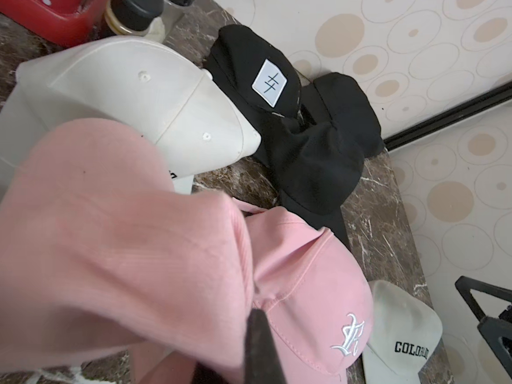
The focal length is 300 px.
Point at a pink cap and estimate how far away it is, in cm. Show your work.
Pixel: (314, 293)
Edges: (275, 207), (347, 382)
Span in pixels = sqrt((347 - 275)**2 + (382 - 207)**2) = 189 px
Real span ~ 20.6 cm
Distance = focal length * real span / span in pixels = 300 * 20.6 / 189 = 32.7 cm
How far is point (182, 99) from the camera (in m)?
0.234
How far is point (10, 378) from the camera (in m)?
0.189
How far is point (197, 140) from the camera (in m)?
0.241
